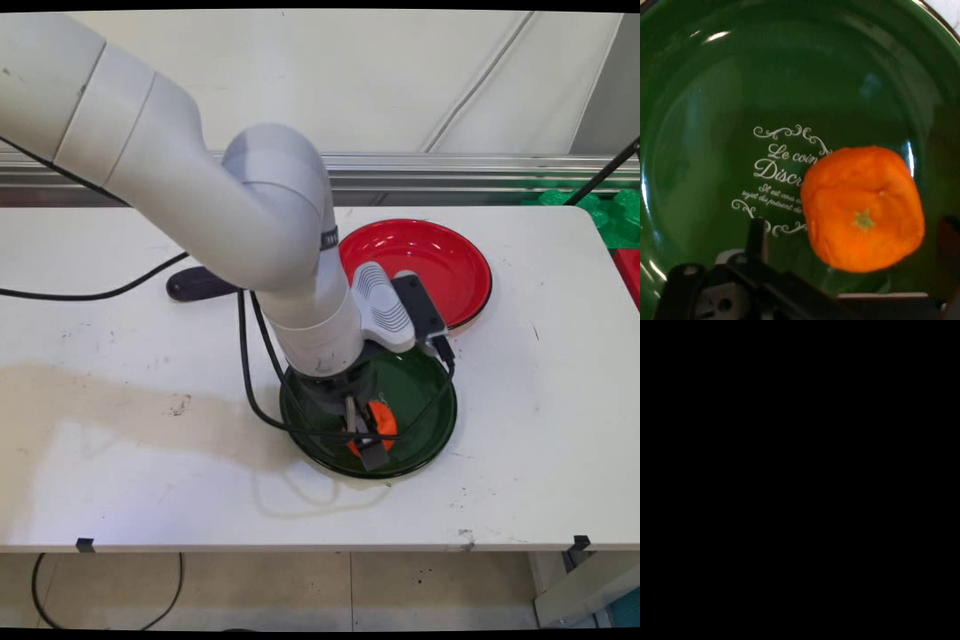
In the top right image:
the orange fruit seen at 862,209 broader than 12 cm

No.

